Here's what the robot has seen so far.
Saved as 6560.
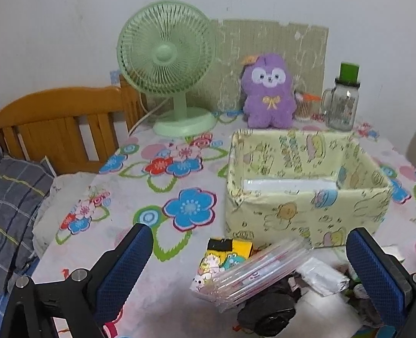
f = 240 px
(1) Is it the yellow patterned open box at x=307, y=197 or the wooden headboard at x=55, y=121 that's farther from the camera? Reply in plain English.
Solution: Between the yellow patterned open box at x=307, y=197 and the wooden headboard at x=55, y=121, the object deeper in the scene is the wooden headboard.
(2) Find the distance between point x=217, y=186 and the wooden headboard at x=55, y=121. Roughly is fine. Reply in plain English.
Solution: The real-world distance between point x=217, y=186 and the wooden headboard at x=55, y=121 is approximately 0.74 m.
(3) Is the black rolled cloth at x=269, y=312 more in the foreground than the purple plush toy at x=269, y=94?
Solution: Yes
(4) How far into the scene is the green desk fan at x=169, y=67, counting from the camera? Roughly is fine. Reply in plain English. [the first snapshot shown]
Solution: The green desk fan at x=169, y=67 sits 0.45 m from the camera.
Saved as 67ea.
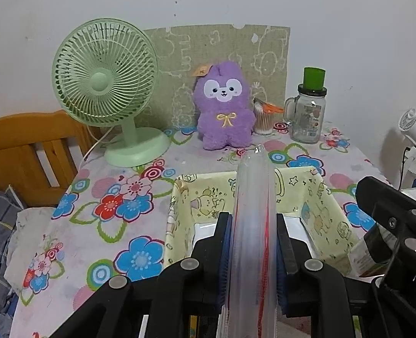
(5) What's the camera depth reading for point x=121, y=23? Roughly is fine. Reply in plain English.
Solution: The scene depth at point x=121, y=23 is 0.33 m.
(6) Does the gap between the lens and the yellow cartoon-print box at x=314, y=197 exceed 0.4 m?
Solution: No
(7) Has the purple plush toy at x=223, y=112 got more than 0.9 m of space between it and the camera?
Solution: No
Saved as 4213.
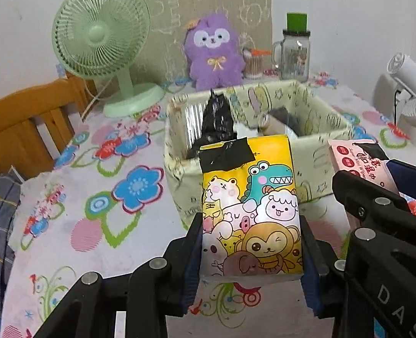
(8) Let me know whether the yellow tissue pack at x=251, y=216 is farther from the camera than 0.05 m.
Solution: Yes
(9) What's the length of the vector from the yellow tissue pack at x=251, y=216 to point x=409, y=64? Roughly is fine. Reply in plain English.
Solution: Point x=409, y=64 lies at a distance from the yellow tissue pack at x=251, y=216 of about 0.79 m.
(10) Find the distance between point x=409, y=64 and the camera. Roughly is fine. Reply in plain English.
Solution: The z-distance from the camera to point x=409, y=64 is 0.48 m.
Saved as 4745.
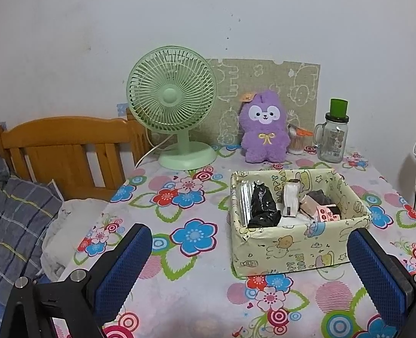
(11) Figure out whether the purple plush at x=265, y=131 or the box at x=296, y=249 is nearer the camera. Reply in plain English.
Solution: Of the purple plush at x=265, y=131 and the box at x=296, y=249, the one nearer the lens is the box.
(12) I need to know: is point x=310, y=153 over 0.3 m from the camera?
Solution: Yes
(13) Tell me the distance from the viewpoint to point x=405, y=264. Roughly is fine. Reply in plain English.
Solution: The distance from the camera to point x=405, y=264 is 0.27 m.
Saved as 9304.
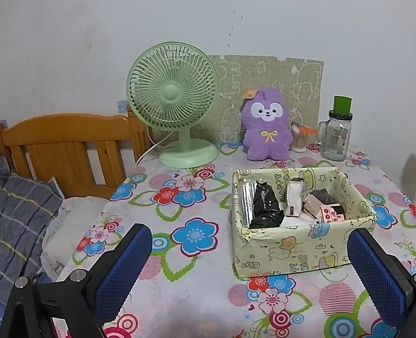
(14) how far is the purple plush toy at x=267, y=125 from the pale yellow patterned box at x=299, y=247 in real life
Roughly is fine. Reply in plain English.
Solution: The distance separating the pale yellow patterned box at x=299, y=247 and the purple plush toy at x=267, y=125 is roughly 0.41 m.
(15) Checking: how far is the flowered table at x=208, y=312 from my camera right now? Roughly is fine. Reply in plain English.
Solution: From where the picture was taken, the flowered table at x=208, y=312 is about 0.27 m away.
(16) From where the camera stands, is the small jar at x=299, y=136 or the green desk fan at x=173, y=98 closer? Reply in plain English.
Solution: Of the small jar at x=299, y=136 and the green desk fan at x=173, y=98, the one in front from the camera's view is the green desk fan.
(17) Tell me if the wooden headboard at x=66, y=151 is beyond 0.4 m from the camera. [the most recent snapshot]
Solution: Yes
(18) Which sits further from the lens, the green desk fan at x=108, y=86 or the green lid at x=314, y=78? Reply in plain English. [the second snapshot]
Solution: Between the green lid at x=314, y=78 and the green desk fan at x=108, y=86, the object deeper in the scene is the green lid.
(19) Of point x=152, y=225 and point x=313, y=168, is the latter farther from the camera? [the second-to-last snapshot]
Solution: Yes
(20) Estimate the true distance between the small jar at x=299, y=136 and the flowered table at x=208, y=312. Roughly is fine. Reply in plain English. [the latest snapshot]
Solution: The small jar at x=299, y=136 and the flowered table at x=208, y=312 sit about 0.55 m from each other.
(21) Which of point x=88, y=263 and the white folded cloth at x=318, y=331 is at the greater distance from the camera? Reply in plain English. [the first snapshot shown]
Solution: Comparing point x=88, y=263 with the white folded cloth at x=318, y=331, the object at greater depth is point x=88, y=263.
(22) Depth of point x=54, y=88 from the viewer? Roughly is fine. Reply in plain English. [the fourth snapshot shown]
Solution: The camera sees point x=54, y=88 at a depth of 0.75 m.
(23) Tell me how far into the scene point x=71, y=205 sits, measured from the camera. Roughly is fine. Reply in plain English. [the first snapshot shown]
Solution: Looking through the camera, point x=71, y=205 is about 0.50 m away.
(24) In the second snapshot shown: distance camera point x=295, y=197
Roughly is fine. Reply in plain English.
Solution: Point x=295, y=197 has a depth from the camera of 0.33 m.
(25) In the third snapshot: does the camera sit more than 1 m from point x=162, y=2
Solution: No
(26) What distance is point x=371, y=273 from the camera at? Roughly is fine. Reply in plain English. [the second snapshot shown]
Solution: The distance from the camera to point x=371, y=273 is 0.14 m.
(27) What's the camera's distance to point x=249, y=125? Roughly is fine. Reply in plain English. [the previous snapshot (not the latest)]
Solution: The distance between the lens and point x=249, y=125 is 0.65 m.
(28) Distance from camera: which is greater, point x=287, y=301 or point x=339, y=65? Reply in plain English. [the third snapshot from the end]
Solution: Between point x=287, y=301 and point x=339, y=65, the object deeper in the scene is point x=339, y=65.
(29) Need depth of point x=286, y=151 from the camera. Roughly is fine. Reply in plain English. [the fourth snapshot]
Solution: The camera sees point x=286, y=151 at a depth of 0.71 m.
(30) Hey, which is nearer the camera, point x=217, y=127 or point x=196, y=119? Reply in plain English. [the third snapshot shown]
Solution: Checking point x=217, y=127 against point x=196, y=119, the one with less depth is point x=217, y=127.
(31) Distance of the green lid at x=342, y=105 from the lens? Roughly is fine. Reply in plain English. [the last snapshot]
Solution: The depth of the green lid at x=342, y=105 is 0.55 m.
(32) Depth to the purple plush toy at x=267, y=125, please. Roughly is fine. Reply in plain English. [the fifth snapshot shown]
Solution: From where the picture was taken, the purple plush toy at x=267, y=125 is about 0.62 m away.
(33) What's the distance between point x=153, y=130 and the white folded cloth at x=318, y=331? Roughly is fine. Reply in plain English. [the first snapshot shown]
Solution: The 3D distance between point x=153, y=130 and the white folded cloth at x=318, y=331 comes to 0.58 m.
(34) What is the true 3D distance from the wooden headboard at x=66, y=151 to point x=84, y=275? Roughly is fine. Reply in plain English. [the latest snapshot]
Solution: The vector from the wooden headboard at x=66, y=151 to point x=84, y=275 has a length of 0.94 m.
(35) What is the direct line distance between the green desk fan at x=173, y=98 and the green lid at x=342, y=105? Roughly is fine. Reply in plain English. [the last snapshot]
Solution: The green desk fan at x=173, y=98 and the green lid at x=342, y=105 are 0.44 m apart.
